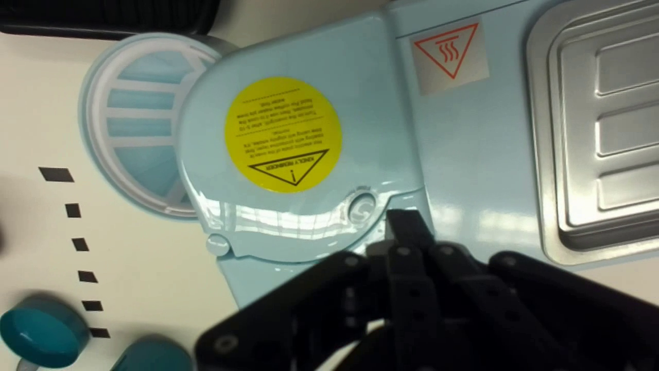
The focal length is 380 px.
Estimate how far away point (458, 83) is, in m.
0.193
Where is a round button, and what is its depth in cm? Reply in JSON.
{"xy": [362, 208], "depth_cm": 21.8}
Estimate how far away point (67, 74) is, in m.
0.409
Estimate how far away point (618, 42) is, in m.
0.186
